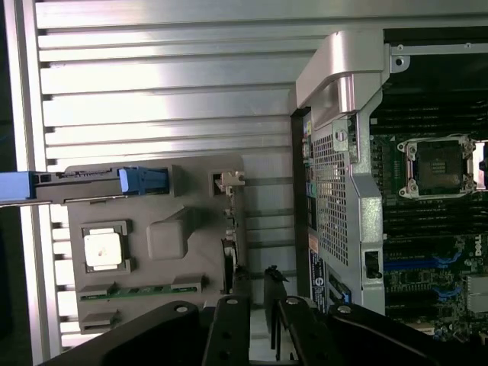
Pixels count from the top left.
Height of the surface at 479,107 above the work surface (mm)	20
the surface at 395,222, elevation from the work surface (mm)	17
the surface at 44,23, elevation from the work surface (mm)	0
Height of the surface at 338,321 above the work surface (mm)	286
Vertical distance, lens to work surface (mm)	379
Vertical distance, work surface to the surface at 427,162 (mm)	17
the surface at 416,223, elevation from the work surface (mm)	17
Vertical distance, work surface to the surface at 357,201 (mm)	164
